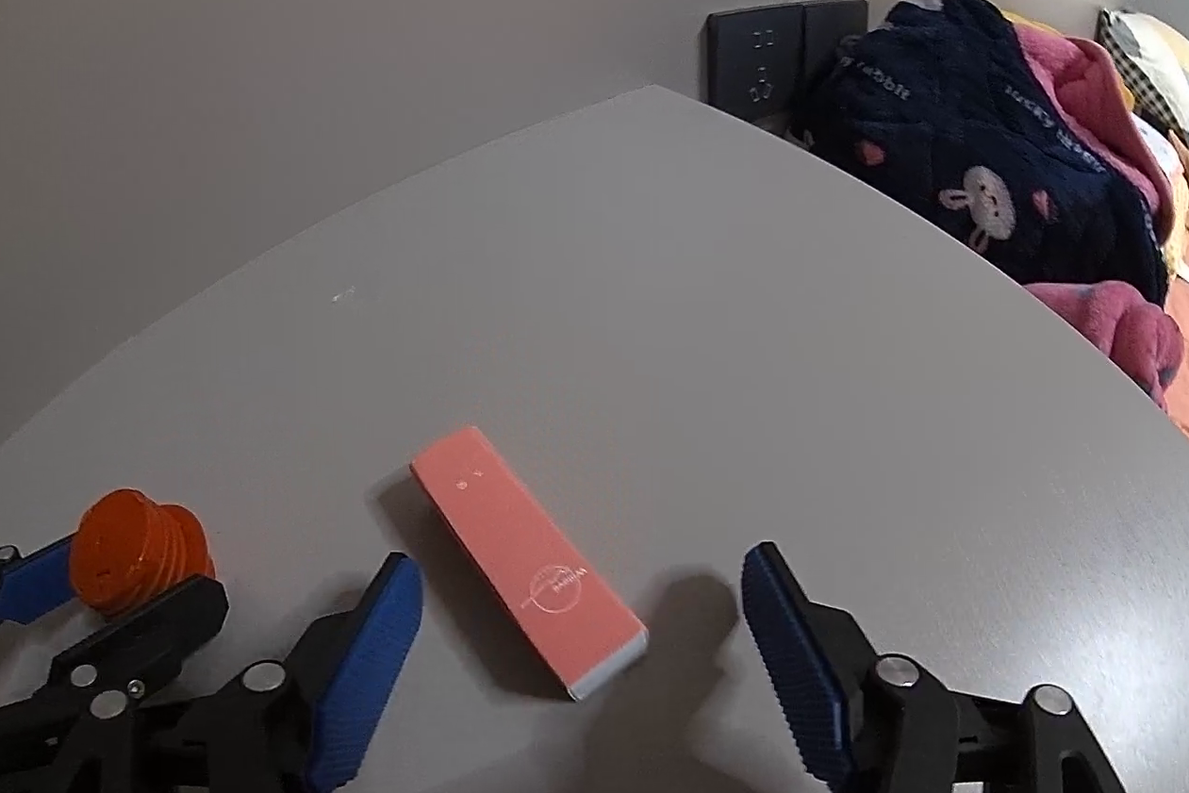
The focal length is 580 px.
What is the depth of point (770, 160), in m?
0.237
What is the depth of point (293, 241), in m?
0.241
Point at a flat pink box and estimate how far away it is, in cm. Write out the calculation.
Location: (520, 570)
Opposite edges: (489, 584), (560, 530)
Apparent size = sqrt((560 - 489)**2 + (584 - 530)**2) = 89 px
Physical size ~ 1.9 cm
Depth = focal length * physical size / apparent size = 580 * 1.9 / 89 = 12.4 cm
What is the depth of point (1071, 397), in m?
0.144
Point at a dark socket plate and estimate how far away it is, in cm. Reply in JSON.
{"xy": [784, 49], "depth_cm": 32.1}
